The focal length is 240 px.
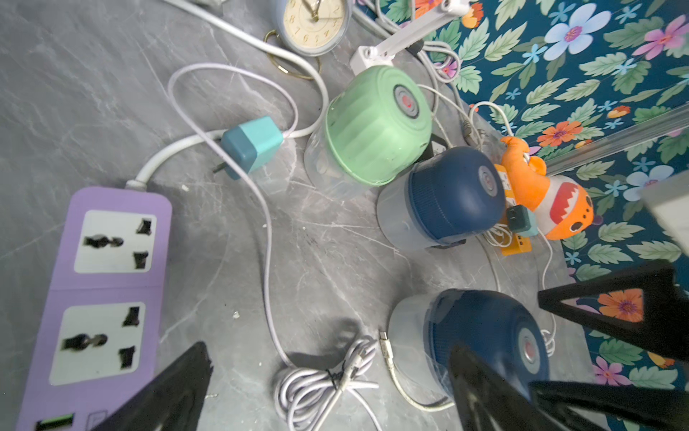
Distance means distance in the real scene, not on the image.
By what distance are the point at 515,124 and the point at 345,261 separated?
62.5 centimetres

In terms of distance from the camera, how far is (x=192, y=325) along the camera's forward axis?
172 millimetres

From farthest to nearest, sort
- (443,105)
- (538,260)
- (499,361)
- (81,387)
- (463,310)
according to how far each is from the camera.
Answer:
(538,260) → (443,105) → (463,310) → (499,361) → (81,387)

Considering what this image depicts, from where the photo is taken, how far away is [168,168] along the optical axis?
19.1cm

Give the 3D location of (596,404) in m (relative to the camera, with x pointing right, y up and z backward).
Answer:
(0.138, -0.091, -0.125)

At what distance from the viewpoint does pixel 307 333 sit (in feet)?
0.698

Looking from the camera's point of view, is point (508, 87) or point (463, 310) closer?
point (463, 310)

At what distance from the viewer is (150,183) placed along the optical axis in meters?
0.182

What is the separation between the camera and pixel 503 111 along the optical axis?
1.898 ft

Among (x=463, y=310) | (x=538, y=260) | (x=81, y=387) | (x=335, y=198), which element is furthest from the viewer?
(x=538, y=260)

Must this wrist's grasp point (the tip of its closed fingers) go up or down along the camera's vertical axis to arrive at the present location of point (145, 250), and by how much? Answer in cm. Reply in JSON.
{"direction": "up", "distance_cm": 3.2}

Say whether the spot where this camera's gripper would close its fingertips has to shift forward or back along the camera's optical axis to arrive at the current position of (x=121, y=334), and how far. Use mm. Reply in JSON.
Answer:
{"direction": "forward", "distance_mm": 34}

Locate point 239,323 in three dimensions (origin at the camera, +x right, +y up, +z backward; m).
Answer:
(-0.072, -0.077, -0.188)

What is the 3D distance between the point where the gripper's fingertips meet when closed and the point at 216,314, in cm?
12.4

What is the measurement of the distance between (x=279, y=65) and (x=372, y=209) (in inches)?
7.57

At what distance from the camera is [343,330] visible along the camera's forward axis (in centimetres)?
23.1

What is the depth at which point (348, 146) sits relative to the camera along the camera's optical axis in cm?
19.7

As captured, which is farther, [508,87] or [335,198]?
[508,87]

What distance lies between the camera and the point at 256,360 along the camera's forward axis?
0.186m

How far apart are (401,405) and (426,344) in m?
0.081

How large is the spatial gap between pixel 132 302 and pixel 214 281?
0.181 feet

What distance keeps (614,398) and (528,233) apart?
354 mm

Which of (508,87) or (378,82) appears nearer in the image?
(378,82)

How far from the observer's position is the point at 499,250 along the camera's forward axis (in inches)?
17.21

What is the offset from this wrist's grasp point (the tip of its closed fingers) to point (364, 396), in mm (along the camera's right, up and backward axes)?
(29, -106, -128)

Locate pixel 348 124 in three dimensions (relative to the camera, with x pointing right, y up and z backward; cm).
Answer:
(1.2, 6.9, -19.1)

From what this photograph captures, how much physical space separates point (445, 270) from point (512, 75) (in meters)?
0.447
